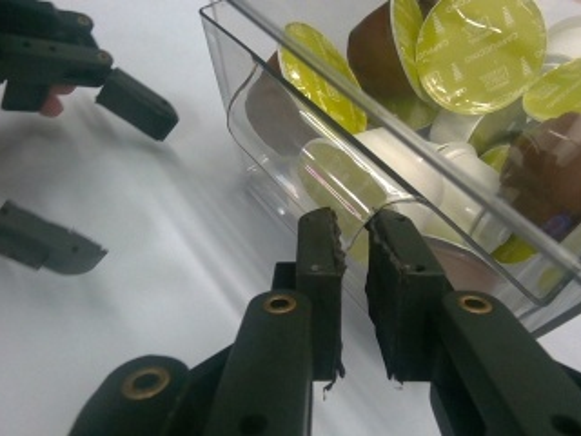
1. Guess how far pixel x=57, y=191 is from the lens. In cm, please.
Somewhere near 23.6 centimeters.
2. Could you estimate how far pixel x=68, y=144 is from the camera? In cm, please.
I'd estimate 25.6 centimeters.
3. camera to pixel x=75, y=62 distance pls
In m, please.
Maybe 0.202 meters.
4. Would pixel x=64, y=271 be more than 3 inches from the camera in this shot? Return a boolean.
true
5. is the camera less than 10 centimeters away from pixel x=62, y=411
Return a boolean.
false
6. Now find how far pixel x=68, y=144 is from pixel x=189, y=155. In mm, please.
Looks like 78 millimeters.
